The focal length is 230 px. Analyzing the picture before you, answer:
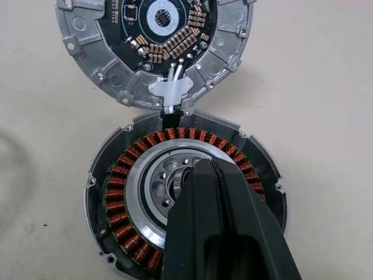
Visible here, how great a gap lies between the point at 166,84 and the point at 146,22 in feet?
0.101

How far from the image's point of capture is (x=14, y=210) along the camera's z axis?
11.5 cm

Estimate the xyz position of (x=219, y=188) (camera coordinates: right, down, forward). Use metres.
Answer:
(0.011, 0.015, 0.071)

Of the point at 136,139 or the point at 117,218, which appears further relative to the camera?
the point at 136,139

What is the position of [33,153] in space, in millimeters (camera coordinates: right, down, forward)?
(-87, 8, 132)

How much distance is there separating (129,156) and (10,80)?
11.3 centimetres

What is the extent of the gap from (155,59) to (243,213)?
9.0cm

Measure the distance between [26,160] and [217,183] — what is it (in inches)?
4.53

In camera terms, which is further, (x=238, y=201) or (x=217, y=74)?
(x=217, y=74)

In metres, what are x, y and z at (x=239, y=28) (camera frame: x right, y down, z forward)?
(0.029, -0.058, 0.118)

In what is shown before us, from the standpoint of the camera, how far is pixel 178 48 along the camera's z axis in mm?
119

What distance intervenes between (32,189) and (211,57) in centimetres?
11.9

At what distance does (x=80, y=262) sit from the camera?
0.107 m

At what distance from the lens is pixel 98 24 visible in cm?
10.4

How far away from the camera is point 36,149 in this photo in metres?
0.134

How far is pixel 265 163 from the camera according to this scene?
11.9 cm

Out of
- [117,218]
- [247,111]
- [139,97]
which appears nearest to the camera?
[117,218]

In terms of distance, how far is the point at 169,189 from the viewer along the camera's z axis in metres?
0.108

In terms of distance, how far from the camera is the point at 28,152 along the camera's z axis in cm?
13.2

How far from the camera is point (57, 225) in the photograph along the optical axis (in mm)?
114

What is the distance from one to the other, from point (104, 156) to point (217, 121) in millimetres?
63

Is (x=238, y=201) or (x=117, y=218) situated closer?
(x=238, y=201)

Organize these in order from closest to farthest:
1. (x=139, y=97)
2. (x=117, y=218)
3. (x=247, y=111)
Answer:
(x=117, y=218), (x=139, y=97), (x=247, y=111)
